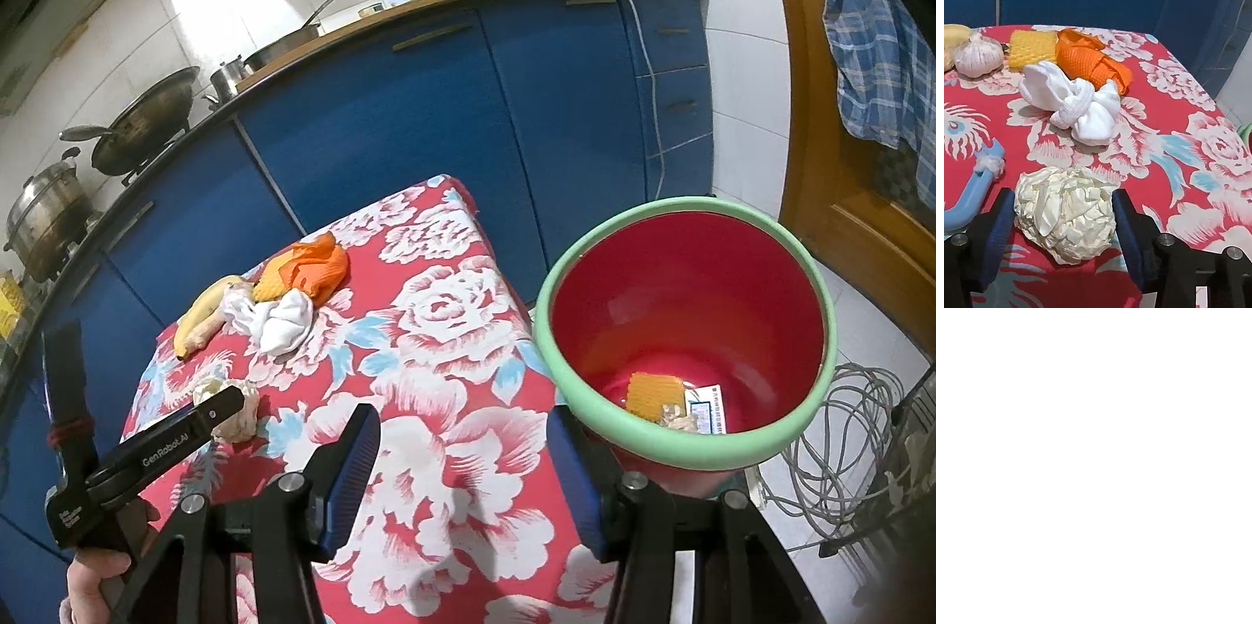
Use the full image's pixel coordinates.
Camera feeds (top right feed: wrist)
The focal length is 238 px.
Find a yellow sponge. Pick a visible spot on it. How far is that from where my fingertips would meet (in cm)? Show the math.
Where the fingertips would meet: pixel (1065, 194), depth ≈ 13.1 cm
Yellow sponge: pixel (1028, 50), depth ≈ 24.8 cm
Forward = object depth − fingertip depth = 24.8 − 13.1 = 11.7 cm
Right of the fingertips ≈ -4.0 cm
Down from the fingertips ≈ -12.6 cm
Straight-line distance = √(forward² + right² + down²) = √(11.7² + (-4.0)² + (-12.6)²) = 17.7 cm
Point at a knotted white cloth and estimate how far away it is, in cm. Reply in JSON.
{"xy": [1070, 100], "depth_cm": 17.5}
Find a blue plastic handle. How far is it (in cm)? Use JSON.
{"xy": [967, 204], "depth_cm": 13.2}
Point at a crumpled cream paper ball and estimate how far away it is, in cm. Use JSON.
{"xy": [1067, 215], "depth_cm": 11.0}
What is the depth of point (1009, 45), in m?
0.269
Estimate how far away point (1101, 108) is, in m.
0.180
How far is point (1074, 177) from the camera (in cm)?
12.4
